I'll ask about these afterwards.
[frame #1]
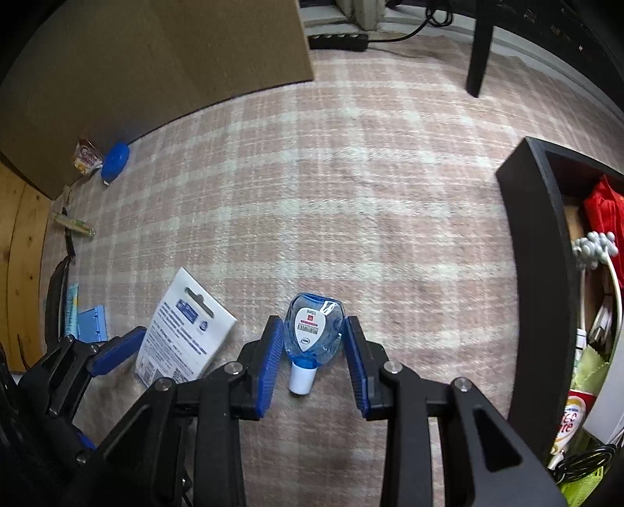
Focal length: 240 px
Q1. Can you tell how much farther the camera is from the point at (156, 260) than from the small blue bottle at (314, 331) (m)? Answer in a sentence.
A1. The camera's distance to the point at (156, 260) is greater than its distance to the small blue bottle at (314, 331) by 0.047 m.

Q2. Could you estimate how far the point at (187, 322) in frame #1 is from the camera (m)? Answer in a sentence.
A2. The distance between the lens and the point at (187, 322) in frame #1 is 0.129 m.

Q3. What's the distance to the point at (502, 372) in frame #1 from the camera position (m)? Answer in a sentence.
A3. The camera's distance to the point at (502, 372) in frame #1 comes out to 0.100 m.

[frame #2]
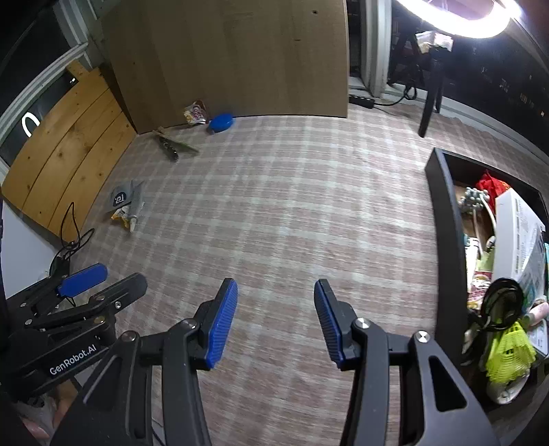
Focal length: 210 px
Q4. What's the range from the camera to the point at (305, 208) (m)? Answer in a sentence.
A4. In camera coordinates, the point at (305, 208) has a depth of 0.265 m.

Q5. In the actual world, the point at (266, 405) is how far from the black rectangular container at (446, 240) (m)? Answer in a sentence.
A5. The actual distance between the point at (266, 405) and the black rectangular container at (446, 240) is close to 0.276 m.

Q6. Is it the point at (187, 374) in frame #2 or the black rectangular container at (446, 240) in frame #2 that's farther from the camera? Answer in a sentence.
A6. From the camera's viewpoint, the farther of the point at (187, 374) in frame #2 and the black rectangular container at (446, 240) in frame #2 is the black rectangular container at (446, 240) in frame #2.

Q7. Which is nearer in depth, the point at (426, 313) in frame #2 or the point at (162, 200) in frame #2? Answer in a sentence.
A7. Of the two, the point at (426, 313) in frame #2 and the point at (162, 200) in frame #2, the one nearest the camera is the point at (426, 313) in frame #2.

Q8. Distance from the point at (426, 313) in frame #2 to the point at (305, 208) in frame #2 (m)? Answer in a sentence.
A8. The straight-line distance between the point at (305, 208) in frame #2 and the point at (426, 313) in frame #2 is 0.199 m.

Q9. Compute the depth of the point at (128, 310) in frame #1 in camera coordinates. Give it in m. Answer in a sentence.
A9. The distance from the camera to the point at (128, 310) in frame #1 is 0.158 m.

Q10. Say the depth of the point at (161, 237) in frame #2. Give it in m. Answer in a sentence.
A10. Seen from the camera, the point at (161, 237) in frame #2 lies at a depth of 0.287 m.

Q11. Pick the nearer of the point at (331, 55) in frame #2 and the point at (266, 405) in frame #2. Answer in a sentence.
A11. For the point at (331, 55) in frame #2 versus the point at (266, 405) in frame #2, closer to the camera is the point at (266, 405) in frame #2.

